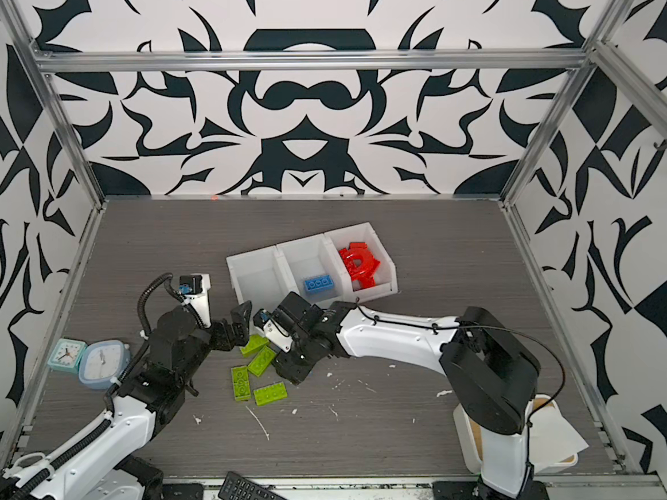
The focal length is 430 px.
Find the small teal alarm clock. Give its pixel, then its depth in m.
(67, 356), 0.912 m
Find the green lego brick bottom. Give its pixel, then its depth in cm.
(273, 393), 87.9 cm
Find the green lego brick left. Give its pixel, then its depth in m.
(241, 377), 0.891 m
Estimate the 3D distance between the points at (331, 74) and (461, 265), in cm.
58.9
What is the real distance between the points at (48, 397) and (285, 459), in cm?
50.2
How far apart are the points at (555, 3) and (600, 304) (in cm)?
63.7
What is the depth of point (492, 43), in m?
0.953
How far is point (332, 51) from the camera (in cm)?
95.3
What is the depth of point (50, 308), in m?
1.048
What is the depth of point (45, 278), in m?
1.035
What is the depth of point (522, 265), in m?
1.128
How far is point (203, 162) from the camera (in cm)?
119.1
